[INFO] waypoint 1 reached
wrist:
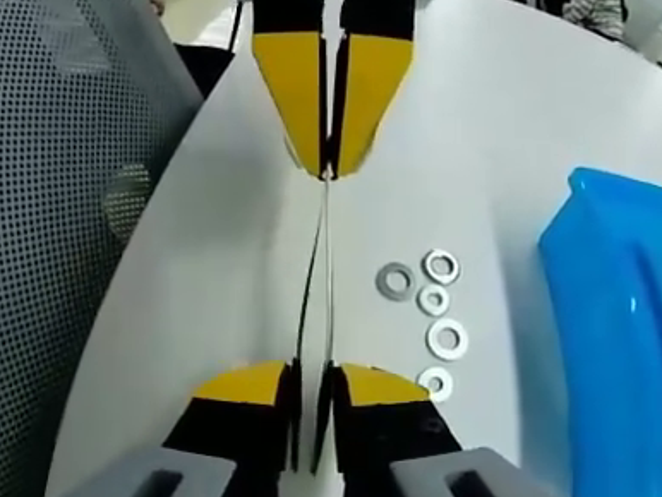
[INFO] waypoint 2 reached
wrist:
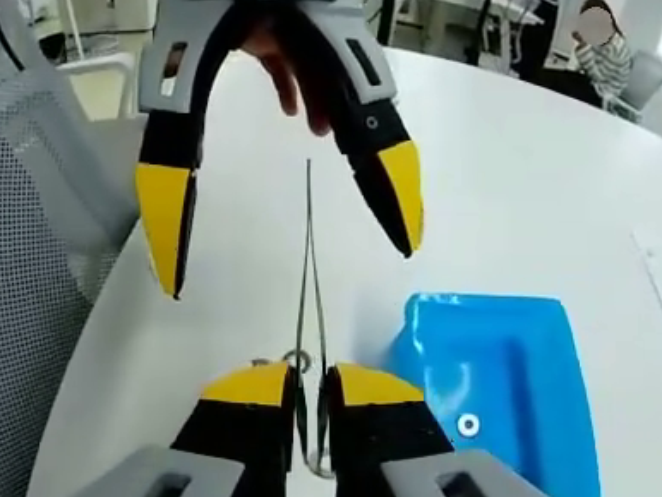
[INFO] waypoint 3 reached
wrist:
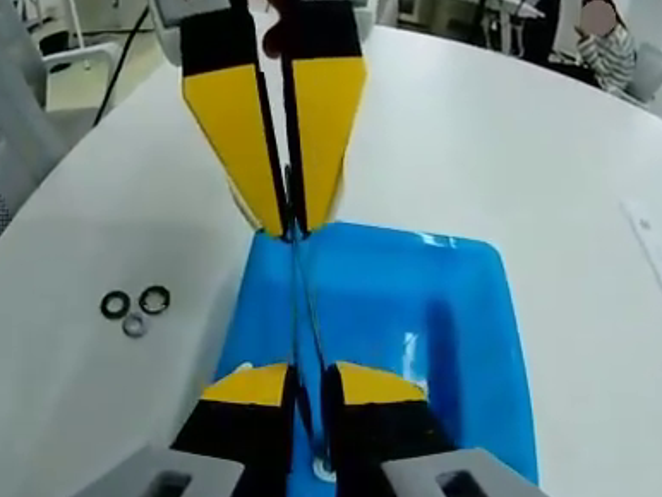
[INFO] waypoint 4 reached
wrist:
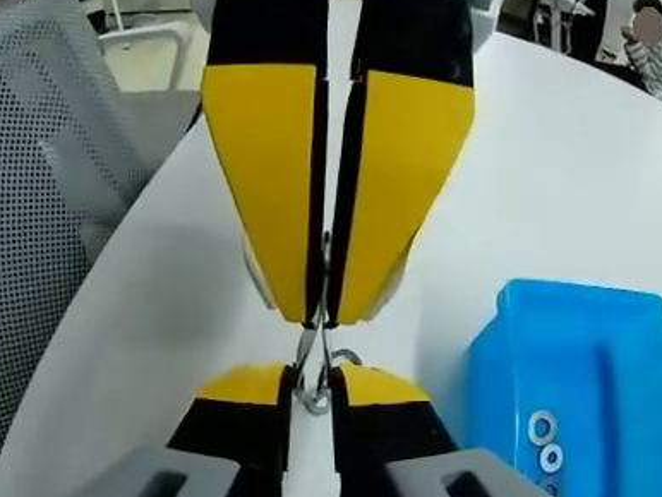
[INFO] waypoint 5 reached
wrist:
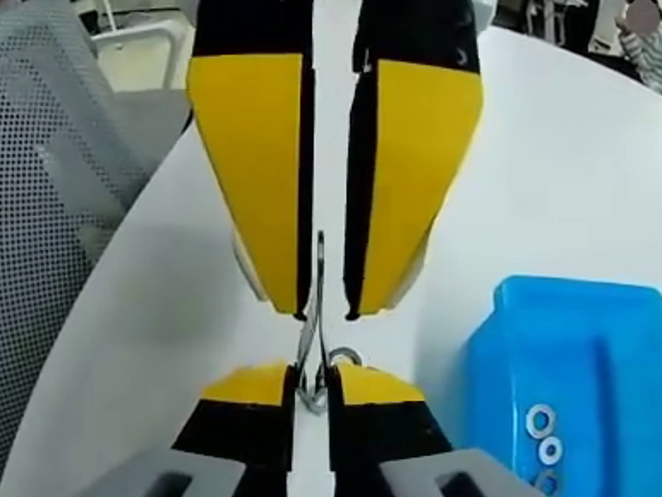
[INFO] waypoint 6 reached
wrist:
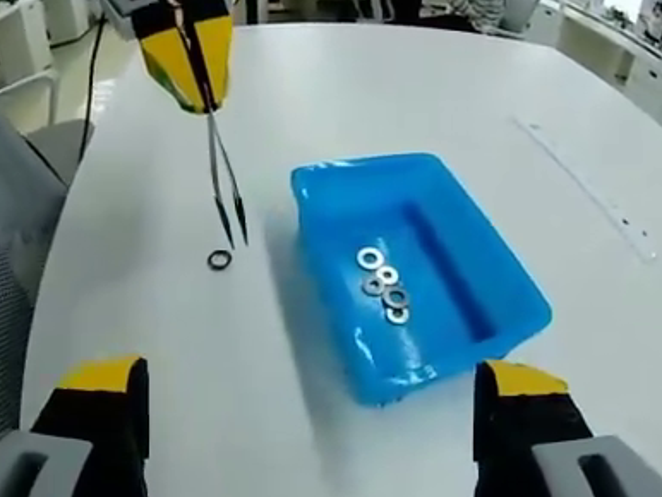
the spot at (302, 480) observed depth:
16.7 cm
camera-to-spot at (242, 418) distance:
18.8 cm
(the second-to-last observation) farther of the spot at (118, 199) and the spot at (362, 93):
the spot at (118, 199)
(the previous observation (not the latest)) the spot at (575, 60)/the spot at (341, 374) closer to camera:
the spot at (341, 374)
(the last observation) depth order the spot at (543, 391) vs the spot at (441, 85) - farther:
the spot at (441, 85)
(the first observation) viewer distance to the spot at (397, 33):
9.4 cm
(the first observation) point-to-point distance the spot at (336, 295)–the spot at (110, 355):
10.3 cm
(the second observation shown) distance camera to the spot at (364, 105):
14.8 cm
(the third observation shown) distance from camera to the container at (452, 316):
19.7 cm
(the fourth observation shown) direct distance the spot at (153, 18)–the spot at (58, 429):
352.1 cm
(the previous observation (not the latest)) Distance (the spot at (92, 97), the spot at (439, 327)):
26.1 cm
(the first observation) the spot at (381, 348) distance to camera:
14.8 cm
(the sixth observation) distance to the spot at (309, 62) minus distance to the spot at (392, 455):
34.6 cm
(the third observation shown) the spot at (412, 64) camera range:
47.4 cm
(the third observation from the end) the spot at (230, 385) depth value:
9.2 cm
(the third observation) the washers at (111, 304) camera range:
18.2 cm
